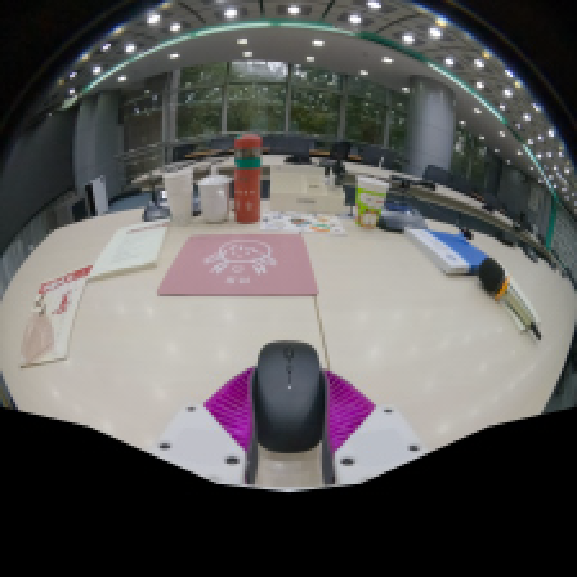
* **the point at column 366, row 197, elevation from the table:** 3.6 inches.
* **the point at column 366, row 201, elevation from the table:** 3.2 inches.
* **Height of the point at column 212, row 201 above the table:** 2.5 inches.
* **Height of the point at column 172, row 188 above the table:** 4.3 inches.
